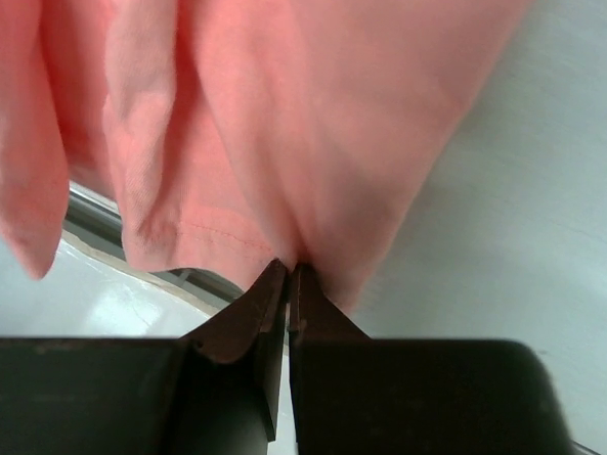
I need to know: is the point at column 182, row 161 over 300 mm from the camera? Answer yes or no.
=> no
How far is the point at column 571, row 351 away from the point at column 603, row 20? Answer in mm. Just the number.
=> 104
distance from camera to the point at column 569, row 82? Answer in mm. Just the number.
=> 84
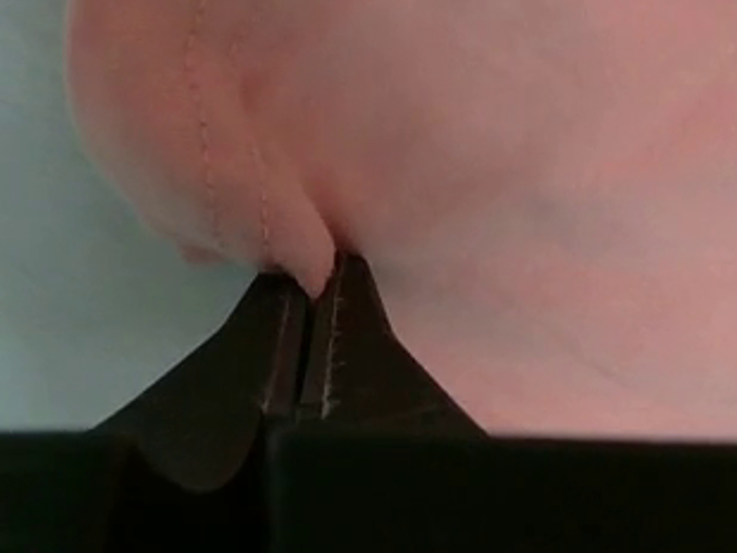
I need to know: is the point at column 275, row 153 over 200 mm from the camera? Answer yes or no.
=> no
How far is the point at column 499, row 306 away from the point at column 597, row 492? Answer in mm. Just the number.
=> 128
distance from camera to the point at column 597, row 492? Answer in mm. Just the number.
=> 33
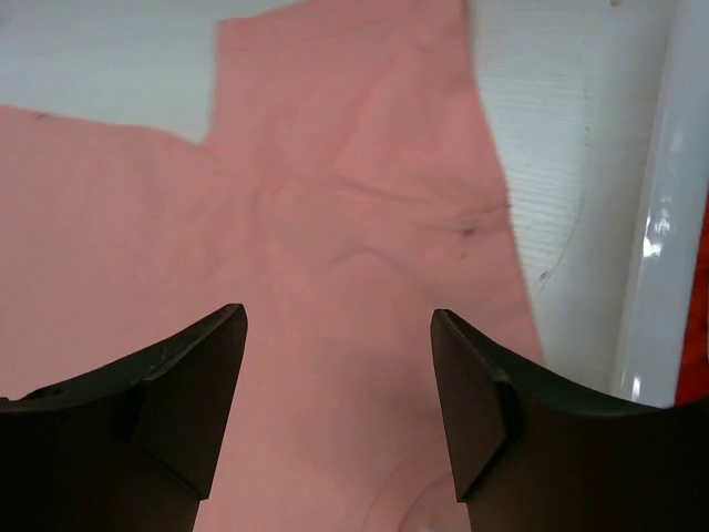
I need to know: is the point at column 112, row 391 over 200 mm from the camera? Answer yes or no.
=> no
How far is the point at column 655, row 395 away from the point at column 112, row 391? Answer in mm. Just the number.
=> 171
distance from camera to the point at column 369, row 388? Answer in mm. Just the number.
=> 273
